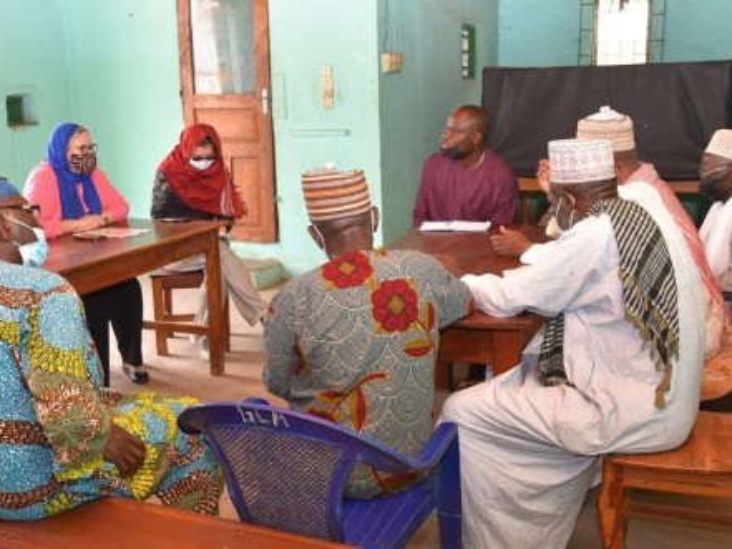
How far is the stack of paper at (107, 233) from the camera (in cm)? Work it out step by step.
Edges: (78, 233), (146, 233)
True size ≈ 33.8 cm
Size in pixels = 146 − 78 = 68 px
Focal length ≈ 880 px
Distance from the camera = focal length × true size / size in pixels = 880 × 33.8 / 68 = 437.4 cm
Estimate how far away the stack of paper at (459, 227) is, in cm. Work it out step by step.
Edges: (420, 226), (490, 226)
True size ≈ 34.0 cm
Size in pixels = 490 − 420 = 70 px
Distance from the camera = focal length × true size / size in pixels = 880 × 34.0 / 70 = 427.4 cm
